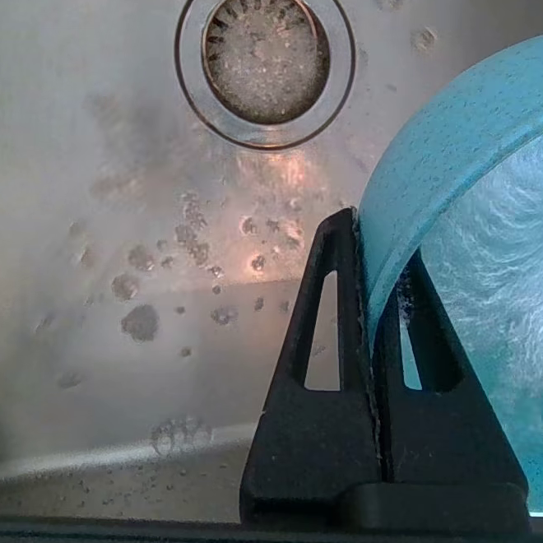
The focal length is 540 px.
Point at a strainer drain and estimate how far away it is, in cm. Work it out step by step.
Position in the image: (266, 56)
Edge pixels: (176, 54), (353, 54)
Size in pixels = 353 - 176 = 177 px
Actual size ≈ 11.6 cm
Distance from the camera = focal length × actual size / size in pixels = 540 × 11.6 / 177 = 35.4 cm
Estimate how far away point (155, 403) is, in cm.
37.5
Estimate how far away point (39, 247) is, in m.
0.33
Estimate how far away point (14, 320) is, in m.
0.34
